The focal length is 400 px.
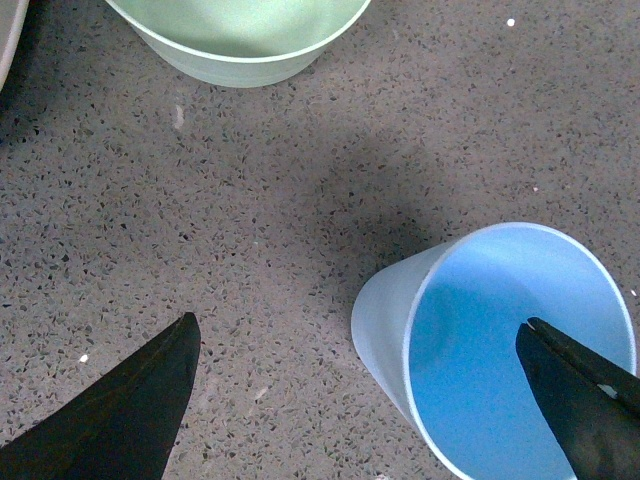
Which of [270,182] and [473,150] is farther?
[473,150]

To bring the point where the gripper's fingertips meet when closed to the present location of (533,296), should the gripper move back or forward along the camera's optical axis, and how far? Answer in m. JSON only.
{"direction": "forward", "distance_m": 0.046}

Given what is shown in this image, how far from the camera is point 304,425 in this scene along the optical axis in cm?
17.6

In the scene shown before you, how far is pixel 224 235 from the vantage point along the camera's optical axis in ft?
0.582

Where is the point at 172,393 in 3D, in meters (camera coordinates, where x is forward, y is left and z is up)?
(0.086, 0.032, -0.032)

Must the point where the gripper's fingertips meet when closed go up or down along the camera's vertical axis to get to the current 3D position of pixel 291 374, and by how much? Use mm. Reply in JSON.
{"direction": "down", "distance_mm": 36}

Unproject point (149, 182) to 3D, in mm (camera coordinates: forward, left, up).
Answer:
(172, 74, 27)

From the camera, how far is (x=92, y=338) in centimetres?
16.0

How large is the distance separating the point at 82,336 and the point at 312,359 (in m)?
0.096

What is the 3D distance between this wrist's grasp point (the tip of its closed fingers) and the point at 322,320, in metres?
0.083

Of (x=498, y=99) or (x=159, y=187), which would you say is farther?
(x=498, y=99)

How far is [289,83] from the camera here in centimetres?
19.3

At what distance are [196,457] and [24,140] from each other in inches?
5.85

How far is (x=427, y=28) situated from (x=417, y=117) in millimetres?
53

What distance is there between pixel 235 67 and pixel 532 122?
172 mm

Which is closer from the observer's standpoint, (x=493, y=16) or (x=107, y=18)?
(x=107, y=18)

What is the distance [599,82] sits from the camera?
9.48 inches

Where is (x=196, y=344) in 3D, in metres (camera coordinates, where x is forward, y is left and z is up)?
(0.101, 0.031, -0.025)

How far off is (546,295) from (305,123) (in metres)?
0.127

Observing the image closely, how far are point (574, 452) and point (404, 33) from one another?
0.667 ft

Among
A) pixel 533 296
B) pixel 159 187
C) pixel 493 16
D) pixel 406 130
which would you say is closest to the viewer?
pixel 533 296

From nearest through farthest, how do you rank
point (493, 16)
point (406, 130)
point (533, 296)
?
1. point (533, 296)
2. point (406, 130)
3. point (493, 16)

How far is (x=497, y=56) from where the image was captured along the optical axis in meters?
0.225

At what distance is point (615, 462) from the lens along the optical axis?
7.3 cm

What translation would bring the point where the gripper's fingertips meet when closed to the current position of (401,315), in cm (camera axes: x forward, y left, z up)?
(1.0, -1.4, 0.2)

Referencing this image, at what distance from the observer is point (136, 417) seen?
0.073 metres

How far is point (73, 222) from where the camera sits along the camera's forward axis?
0.536 ft
